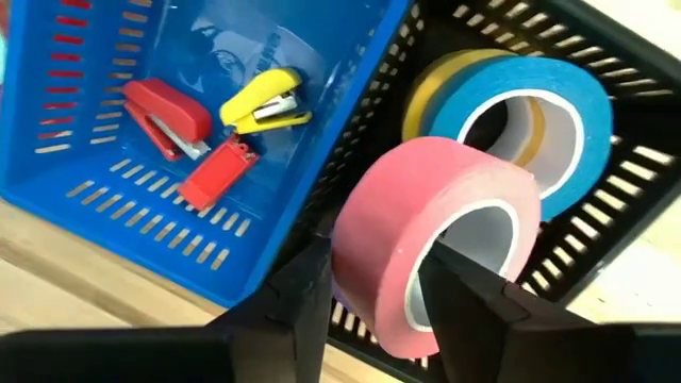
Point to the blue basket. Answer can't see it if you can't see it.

column 138, row 213

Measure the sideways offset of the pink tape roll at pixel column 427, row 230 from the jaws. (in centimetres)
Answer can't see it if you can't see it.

right 0.8 cm

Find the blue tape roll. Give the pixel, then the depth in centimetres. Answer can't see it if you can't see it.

column 553, row 106, 11.2 cm

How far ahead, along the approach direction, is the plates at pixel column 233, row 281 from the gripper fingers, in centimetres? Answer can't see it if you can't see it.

can't see it

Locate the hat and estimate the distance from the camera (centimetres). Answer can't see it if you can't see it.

can't see it

